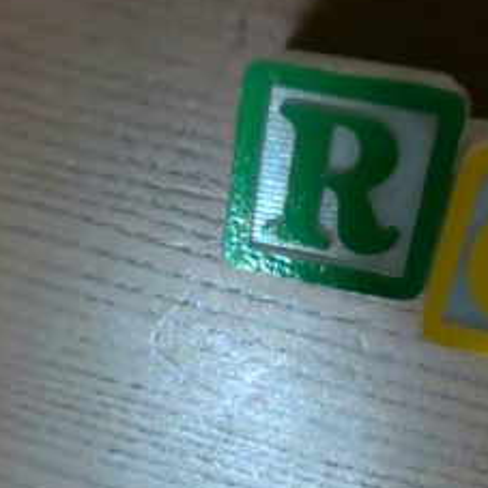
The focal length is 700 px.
I'm curious, is the block seen at 351,125 wider than 0.6 inches?
yes

Right or left? Which way must the block seen at 351,125 be moved for it to appear horizontally centred in the photo?
left

